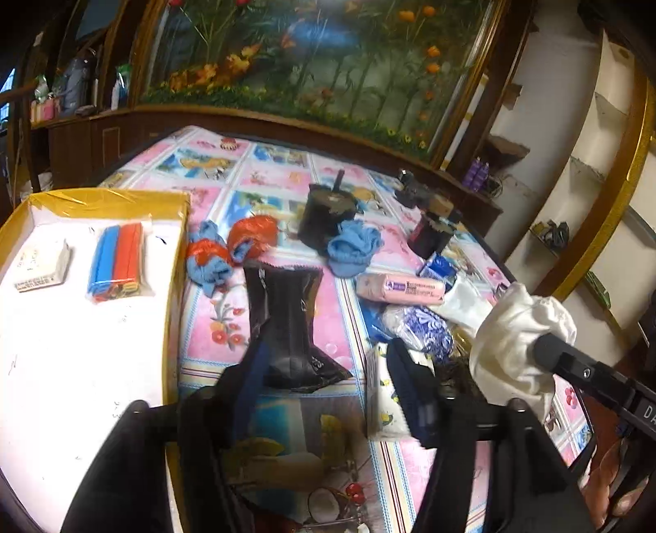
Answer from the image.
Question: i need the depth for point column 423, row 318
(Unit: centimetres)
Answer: Around 22.3 centimetres.

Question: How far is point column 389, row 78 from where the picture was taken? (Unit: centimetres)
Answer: About 107.1 centimetres from the camera.

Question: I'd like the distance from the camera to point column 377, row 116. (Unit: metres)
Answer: It's roughly 1.233 metres from the lens.

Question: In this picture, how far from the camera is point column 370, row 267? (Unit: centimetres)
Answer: Point column 370, row 267 sits about 30.7 centimetres away.

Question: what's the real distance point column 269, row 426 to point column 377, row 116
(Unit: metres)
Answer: Looks like 1.533 metres.

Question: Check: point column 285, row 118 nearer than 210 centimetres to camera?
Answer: Yes

